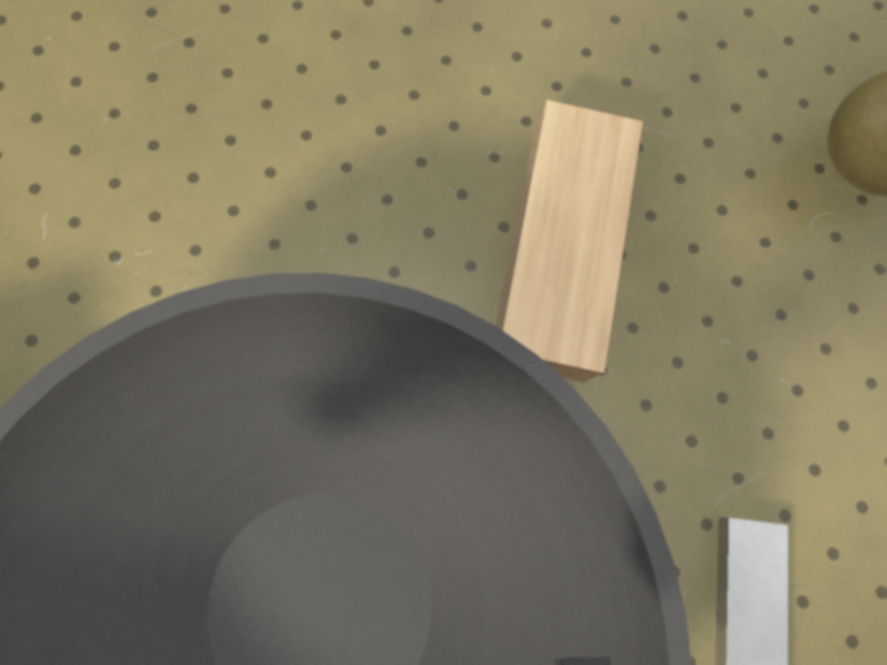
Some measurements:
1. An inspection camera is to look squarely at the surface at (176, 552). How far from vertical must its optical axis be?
43 deg.
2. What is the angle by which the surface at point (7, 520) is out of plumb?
27 deg.
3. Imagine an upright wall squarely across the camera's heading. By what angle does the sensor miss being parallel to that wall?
77 deg.
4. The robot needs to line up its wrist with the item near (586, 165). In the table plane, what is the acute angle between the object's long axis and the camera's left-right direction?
78 deg.
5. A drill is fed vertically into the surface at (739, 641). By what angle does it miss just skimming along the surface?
90 deg.
